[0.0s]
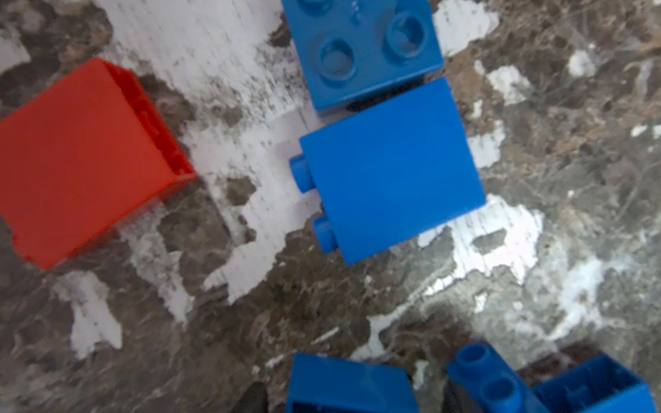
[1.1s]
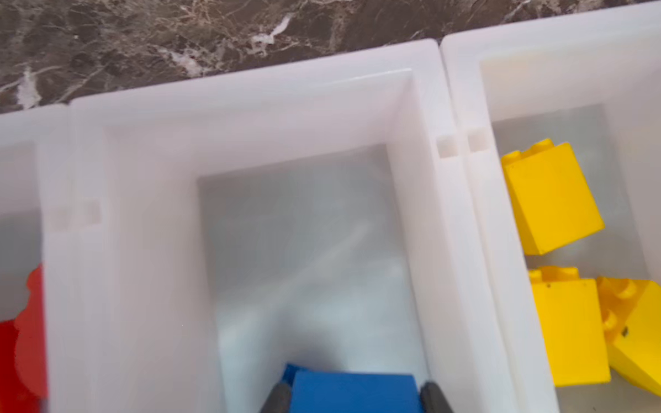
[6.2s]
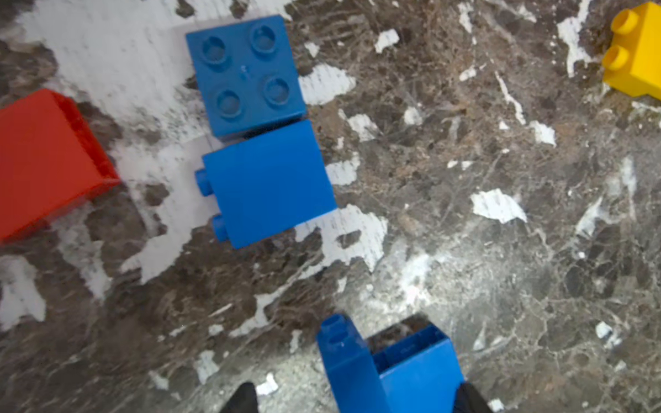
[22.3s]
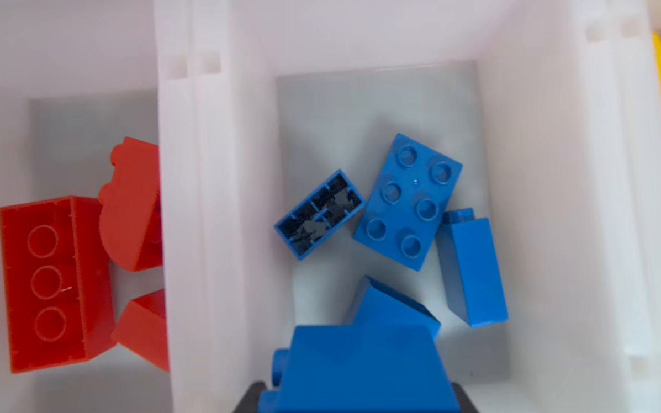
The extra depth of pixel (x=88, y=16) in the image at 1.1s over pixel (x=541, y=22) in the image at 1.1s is 95 mm.
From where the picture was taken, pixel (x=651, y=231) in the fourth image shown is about 97 mm away.
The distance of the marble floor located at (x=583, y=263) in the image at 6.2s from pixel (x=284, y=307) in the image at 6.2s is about 139 mm.
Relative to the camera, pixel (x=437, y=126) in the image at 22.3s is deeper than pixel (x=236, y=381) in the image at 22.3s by 75 mm.
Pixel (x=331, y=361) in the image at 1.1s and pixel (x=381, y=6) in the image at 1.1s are 180 mm apart.
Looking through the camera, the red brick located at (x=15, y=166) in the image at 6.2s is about 119 mm away.
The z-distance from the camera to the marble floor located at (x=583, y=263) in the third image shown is 169 mm.
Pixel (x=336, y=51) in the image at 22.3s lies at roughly 160 mm from the camera.
